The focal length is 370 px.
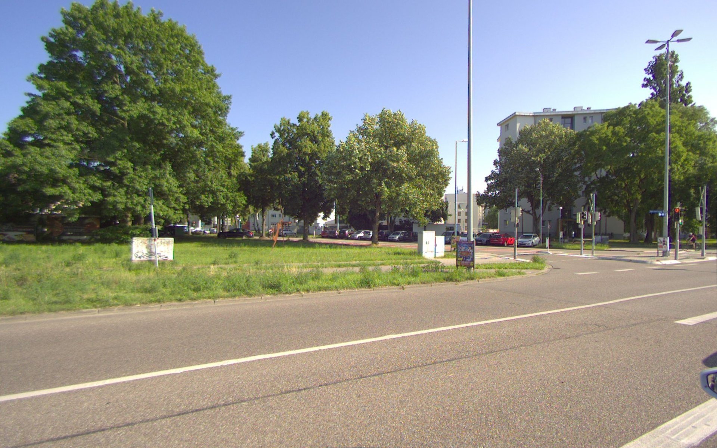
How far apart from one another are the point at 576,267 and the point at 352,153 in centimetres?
1711

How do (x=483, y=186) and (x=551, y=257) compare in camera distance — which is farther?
(x=483, y=186)

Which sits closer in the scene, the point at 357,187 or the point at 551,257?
the point at 551,257

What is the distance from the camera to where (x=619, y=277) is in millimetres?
12290

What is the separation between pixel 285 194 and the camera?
37.6 metres

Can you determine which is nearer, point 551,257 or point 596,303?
point 596,303

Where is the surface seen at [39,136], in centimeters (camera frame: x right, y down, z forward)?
(-2793, -754, 3188)

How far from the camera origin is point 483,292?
9.30 meters

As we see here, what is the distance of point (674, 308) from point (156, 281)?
10.9 meters

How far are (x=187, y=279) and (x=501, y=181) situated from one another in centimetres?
5606

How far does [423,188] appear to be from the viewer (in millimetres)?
31136

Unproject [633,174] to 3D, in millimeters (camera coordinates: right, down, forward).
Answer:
(33600, -6239, 45316)

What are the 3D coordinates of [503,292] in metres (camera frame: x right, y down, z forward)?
(3.51, 1.57, 9.09)

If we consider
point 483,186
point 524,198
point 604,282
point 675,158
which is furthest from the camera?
point 524,198

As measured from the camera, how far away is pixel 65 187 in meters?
26.8

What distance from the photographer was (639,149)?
1630 inches

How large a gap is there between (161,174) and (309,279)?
2518cm

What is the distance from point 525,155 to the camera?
57373 mm

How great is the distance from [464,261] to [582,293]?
4567 mm

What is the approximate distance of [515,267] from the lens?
49.4 feet

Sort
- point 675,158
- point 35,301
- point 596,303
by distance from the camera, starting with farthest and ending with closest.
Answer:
1. point 675,158
2. point 596,303
3. point 35,301

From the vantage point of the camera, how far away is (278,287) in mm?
8837

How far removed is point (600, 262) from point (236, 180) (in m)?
39.3
